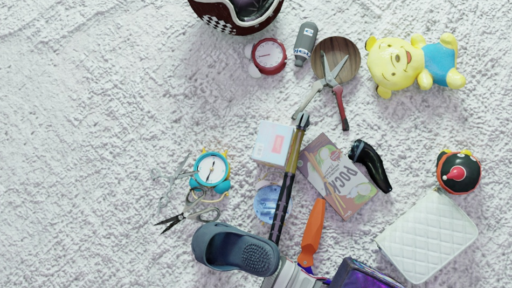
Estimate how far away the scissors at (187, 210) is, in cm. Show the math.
Edge pixels: (154, 225), (220, 209)
Real size across the view ≈ 15.8 cm
Size in pixels = √((220 − 154)² + (225 − 209)²) = 68 px
Focal length ≈ 490 px
Distance from the camera = focal length × real size ÷ size in pixels = 490 × 15.8 ÷ 68 = 113.9 cm
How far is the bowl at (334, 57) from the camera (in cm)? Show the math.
Edge pixels: (310, 60), (361, 60)
Real size across the view ≈ 12.2 cm
Size in pixels = 361 − 310 = 51 px
Distance from the camera = focal length × real size ÷ size in pixels = 490 × 12.2 ÷ 51 = 117.2 cm
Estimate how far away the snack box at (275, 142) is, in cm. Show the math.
Edge pixels: (277, 123), (266, 165)
Real size across the view ≈ 9.9 cm
Size in pixels = √((277 − 266)² + (165 − 123)²) = 43 px
Distance from the camera = focal length × real size ÷ size in pixels = 490 × 9.9 ÷ 43 = 112.8 cm
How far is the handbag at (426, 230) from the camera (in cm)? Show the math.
Edge pixels: (394, 266), (461, 209)
Real size across the view ≈ 19.3 cm
Size in pixels = √((461 − 394)² + (266 − 209)²) = 88 px
Distance from the camera = focal length × real size ÷ size in pixels = 490 × 19.3 ÷ 88 = 107.5 cm
